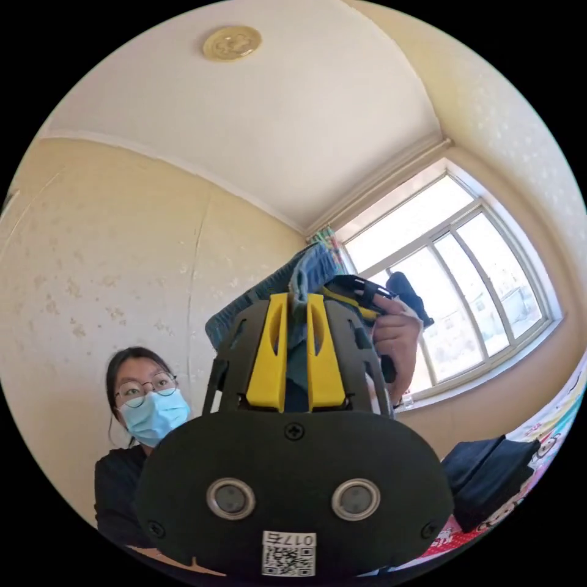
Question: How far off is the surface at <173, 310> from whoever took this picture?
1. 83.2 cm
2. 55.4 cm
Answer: 2

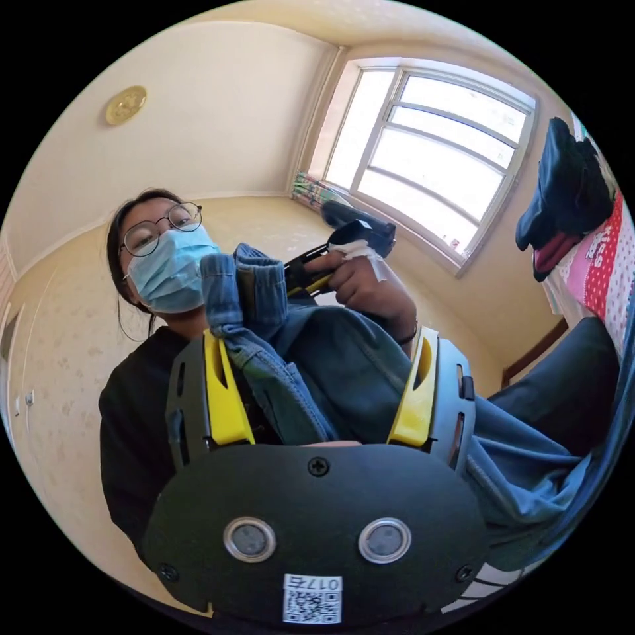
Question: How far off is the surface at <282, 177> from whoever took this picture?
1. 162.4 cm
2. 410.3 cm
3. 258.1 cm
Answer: 1

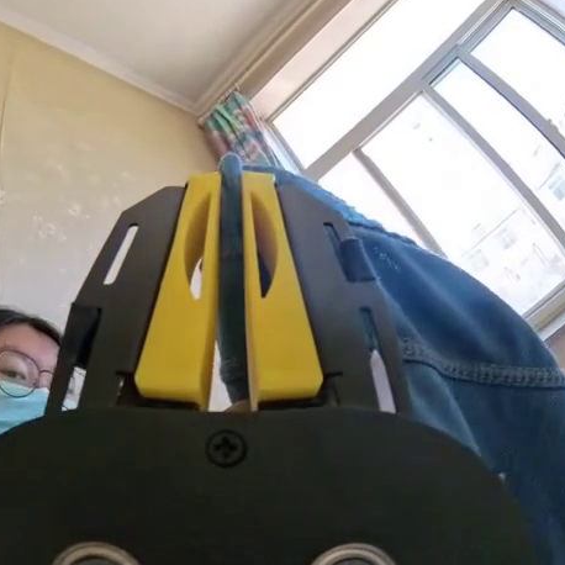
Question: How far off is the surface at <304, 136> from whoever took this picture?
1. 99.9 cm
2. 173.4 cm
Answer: 2

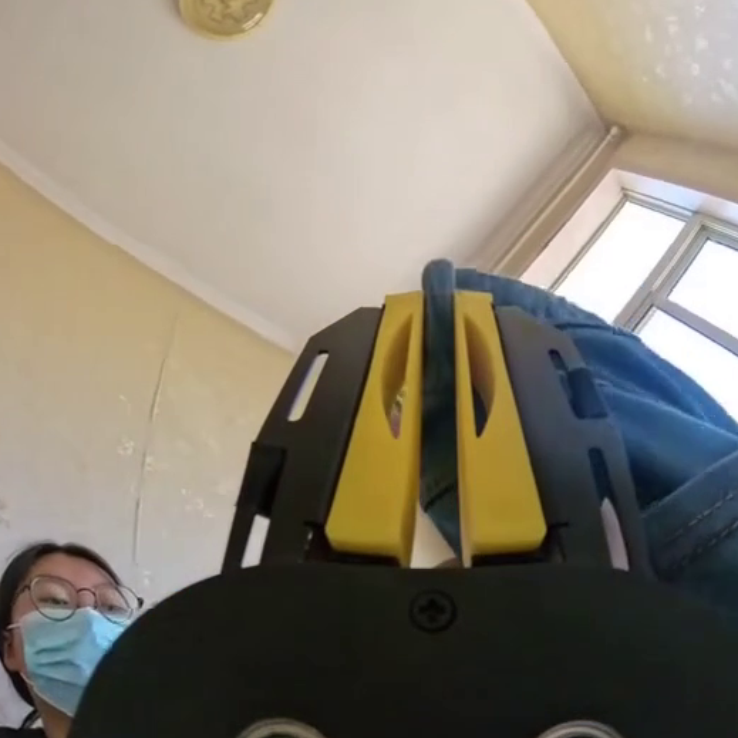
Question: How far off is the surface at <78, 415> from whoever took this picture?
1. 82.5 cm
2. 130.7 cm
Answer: 1

